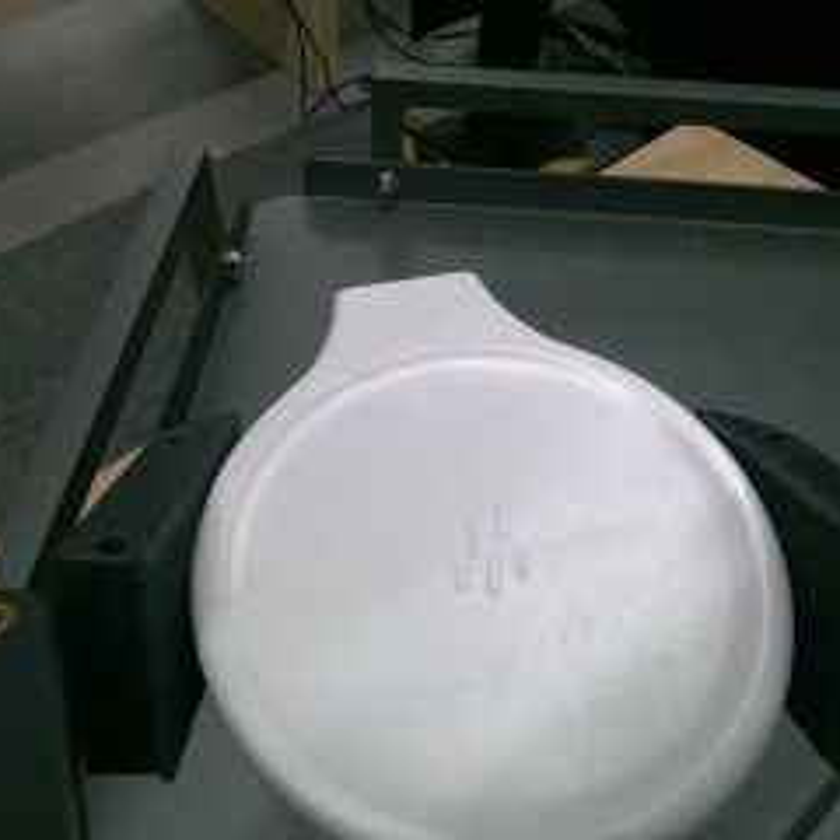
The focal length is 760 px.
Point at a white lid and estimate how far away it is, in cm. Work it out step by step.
Position in the image: (495, 610)
Edges: (197, 554), (778, 554)
Apparent size = 778 − 197 = 581 px
True size ≈ 6.2 cm
Distance from the camera = focal length × true size / apparent size = 760 × 6.2 / 581 = 8.1 cm
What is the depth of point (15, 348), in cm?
133.7
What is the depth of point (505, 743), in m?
0.072
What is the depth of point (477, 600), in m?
0.079
